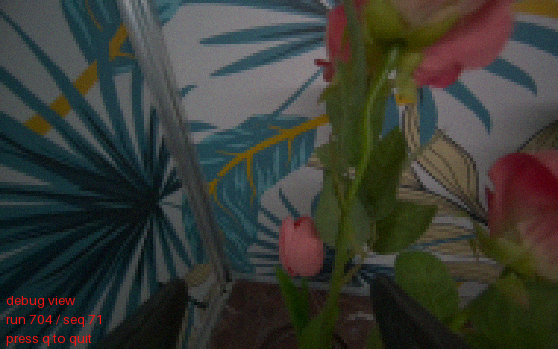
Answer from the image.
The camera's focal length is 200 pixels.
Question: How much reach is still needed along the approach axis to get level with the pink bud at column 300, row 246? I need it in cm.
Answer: 4 centimetres

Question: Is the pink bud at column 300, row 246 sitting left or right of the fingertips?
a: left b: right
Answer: b: right

